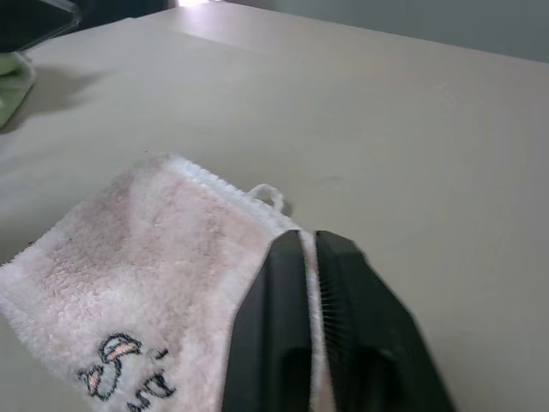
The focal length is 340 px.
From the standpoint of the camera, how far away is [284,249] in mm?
81

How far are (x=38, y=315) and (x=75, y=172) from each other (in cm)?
14.9

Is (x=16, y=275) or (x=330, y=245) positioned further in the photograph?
(x=16, y=275)

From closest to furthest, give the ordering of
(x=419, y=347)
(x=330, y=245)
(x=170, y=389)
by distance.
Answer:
(x=419, y=347) < (x=330, y=245) < (x=170, y=389)

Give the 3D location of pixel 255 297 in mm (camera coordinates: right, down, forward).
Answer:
(-3, 19, 70)

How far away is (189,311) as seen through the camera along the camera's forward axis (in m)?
0.142

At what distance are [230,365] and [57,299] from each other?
0.127 metres

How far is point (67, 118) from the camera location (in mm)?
339

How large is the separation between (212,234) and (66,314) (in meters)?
0.072

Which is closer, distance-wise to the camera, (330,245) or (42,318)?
(330,245)

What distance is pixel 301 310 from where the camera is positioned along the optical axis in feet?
0.212

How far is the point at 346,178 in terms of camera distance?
0.799 ft

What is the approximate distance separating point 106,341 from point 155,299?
25 millimetres

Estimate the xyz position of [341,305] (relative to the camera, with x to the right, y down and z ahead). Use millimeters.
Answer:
(14, 20, 68)

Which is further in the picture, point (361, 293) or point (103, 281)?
point (103, 281)

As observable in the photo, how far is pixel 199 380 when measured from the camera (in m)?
0.127

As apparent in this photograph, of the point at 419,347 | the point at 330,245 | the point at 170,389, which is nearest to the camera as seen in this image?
the point at 419,347

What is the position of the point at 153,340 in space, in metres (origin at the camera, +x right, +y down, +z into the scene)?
(-0.047, 0.055, 0.137)

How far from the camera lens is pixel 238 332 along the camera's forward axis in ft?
0.214

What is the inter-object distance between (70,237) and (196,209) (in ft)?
0.223

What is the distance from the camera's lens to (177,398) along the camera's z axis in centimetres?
12.3

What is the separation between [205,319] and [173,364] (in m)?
0.020

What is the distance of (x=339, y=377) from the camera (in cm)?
6.6
